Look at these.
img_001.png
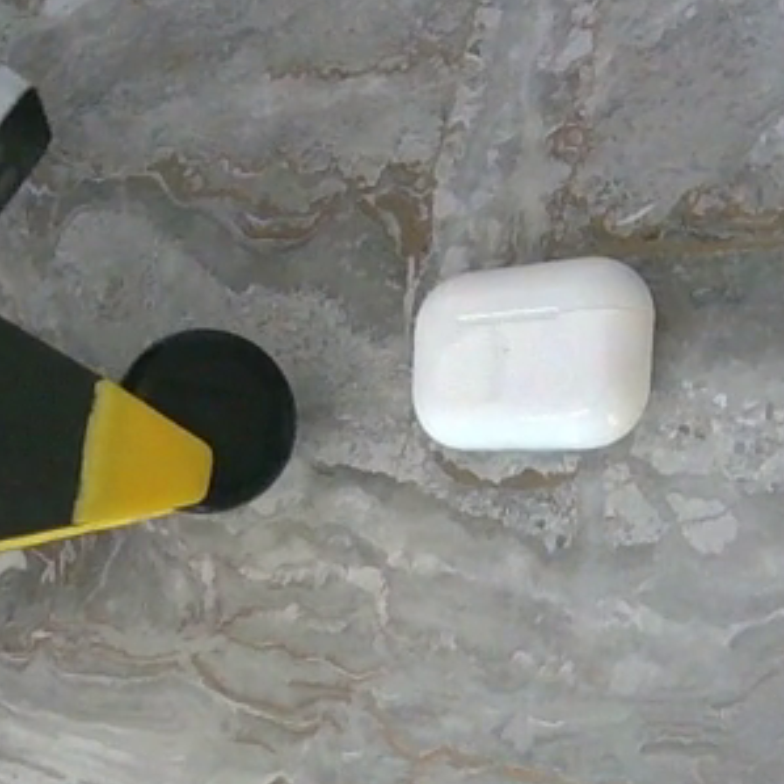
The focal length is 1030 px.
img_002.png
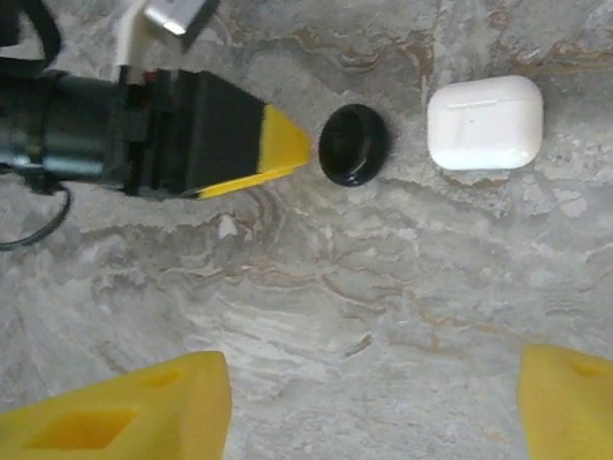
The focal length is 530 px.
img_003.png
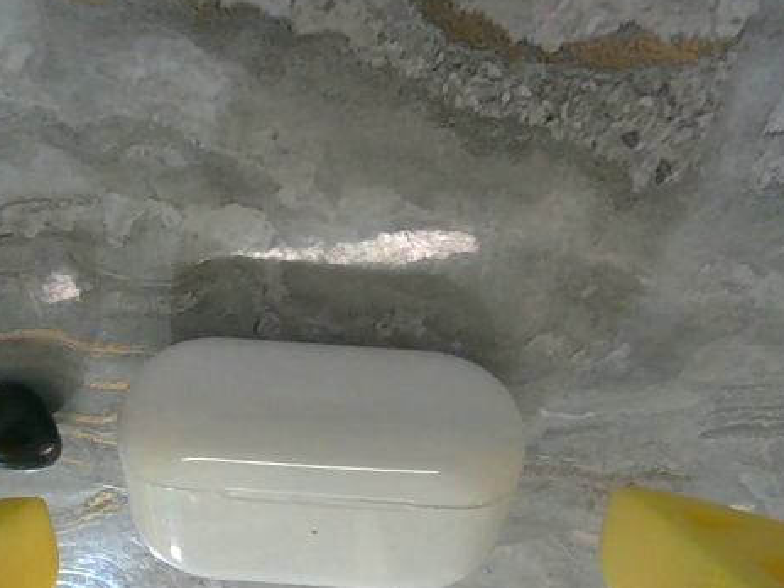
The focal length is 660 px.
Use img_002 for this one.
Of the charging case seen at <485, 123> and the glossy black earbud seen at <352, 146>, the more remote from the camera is the glossy black earbud.
